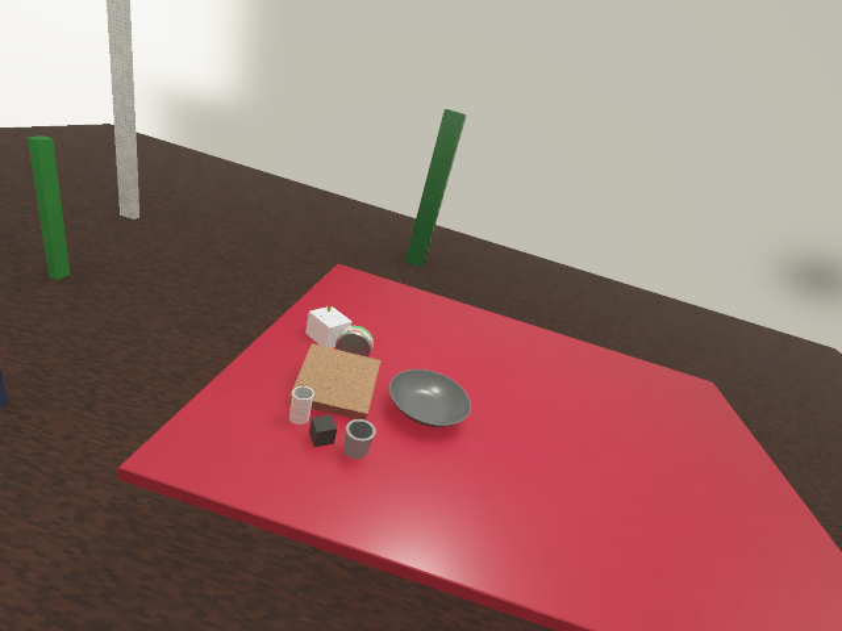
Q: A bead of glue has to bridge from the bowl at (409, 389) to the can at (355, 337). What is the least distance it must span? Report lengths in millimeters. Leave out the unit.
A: 91
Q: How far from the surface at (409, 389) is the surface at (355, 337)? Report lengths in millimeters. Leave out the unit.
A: 171
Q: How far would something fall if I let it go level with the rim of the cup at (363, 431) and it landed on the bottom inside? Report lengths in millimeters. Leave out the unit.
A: 44
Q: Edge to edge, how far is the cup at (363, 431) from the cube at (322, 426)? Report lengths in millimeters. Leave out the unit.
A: 16
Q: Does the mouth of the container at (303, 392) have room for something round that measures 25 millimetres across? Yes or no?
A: yes
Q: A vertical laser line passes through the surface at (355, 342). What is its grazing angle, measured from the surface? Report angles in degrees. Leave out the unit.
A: 1
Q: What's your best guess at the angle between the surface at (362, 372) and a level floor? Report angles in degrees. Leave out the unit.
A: 16
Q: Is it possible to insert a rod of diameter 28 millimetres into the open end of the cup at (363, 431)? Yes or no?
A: yes
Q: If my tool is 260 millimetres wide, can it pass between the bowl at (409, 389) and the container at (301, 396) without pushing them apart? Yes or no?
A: no
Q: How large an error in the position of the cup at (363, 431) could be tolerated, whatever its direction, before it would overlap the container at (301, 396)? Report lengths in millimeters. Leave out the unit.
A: 83
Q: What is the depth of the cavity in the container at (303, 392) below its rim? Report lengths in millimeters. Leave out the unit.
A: 56
